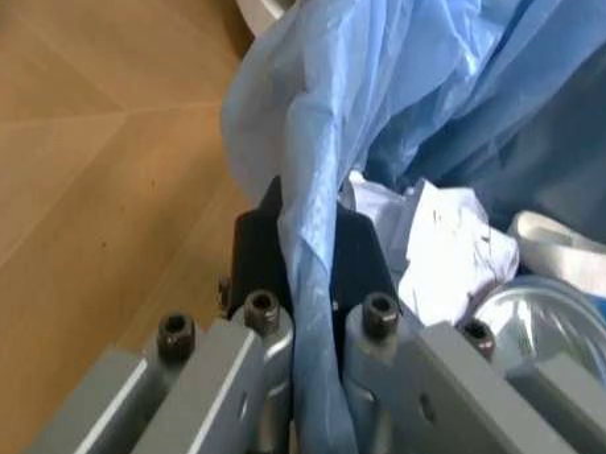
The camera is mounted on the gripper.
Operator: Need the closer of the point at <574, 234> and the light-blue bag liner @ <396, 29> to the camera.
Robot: the light-blue bag liner @ <396, 29>
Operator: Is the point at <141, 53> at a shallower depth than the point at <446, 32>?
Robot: no
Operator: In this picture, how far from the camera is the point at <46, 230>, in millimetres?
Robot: about 425 mm
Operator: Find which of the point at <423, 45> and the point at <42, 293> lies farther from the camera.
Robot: the point at <42, 293>
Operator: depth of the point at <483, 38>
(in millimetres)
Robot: about 185 mm
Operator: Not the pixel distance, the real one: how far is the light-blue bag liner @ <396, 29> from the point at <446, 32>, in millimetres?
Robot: about 25 mm
